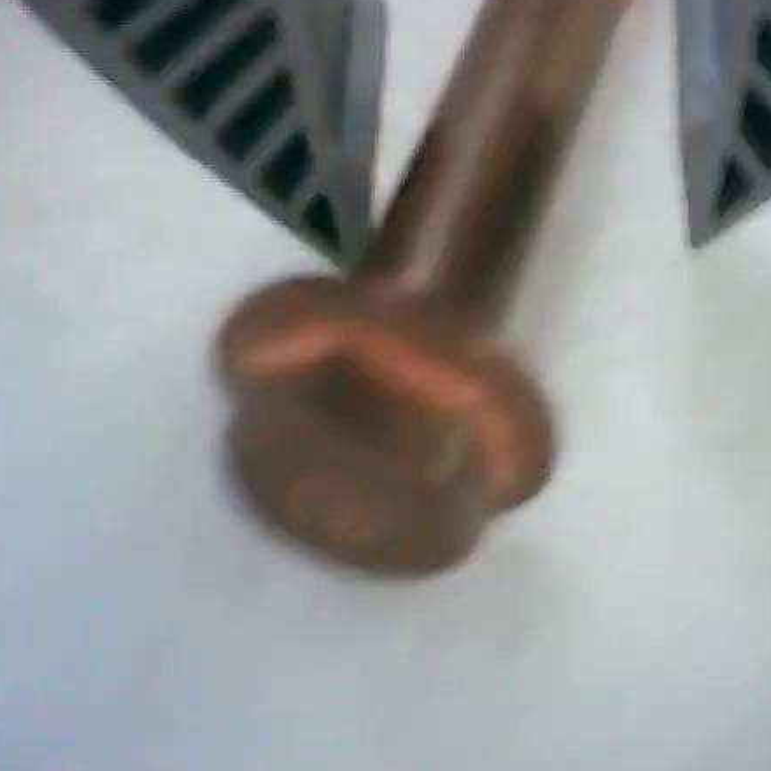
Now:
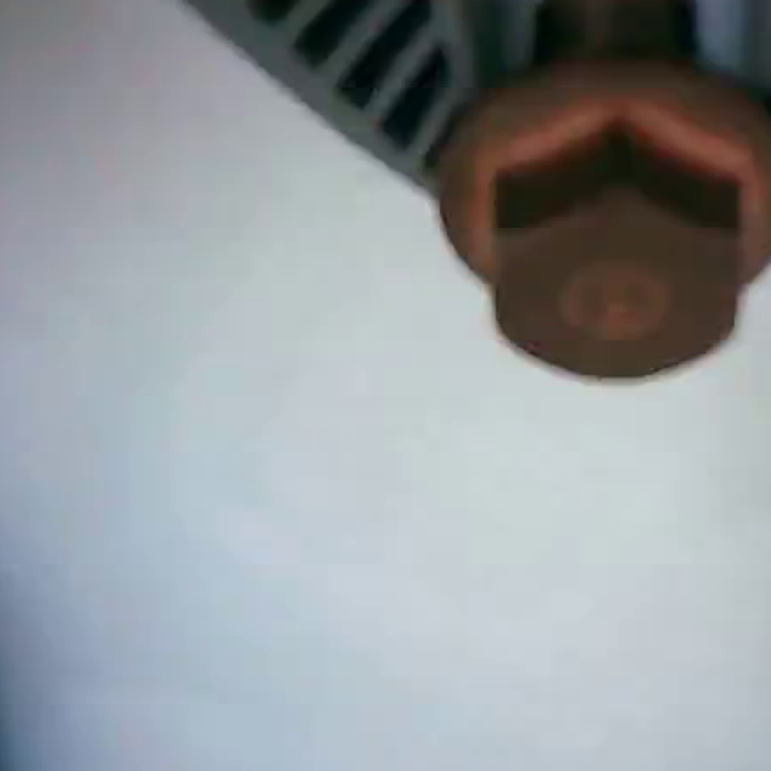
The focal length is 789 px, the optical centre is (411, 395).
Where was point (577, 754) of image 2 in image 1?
out of view
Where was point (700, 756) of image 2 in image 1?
out of view
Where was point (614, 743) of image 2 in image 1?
out of view
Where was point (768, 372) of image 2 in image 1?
out of view
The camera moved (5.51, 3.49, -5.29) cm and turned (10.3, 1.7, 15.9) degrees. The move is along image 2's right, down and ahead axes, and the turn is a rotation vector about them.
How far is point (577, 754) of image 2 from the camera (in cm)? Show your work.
In image 1: out of view, so can't triangulate
Depth ≈ 24.1 cm
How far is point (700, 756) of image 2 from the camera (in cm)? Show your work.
In image 1: out of view, so can't triangulate
Depth ≈ 24.5 cm
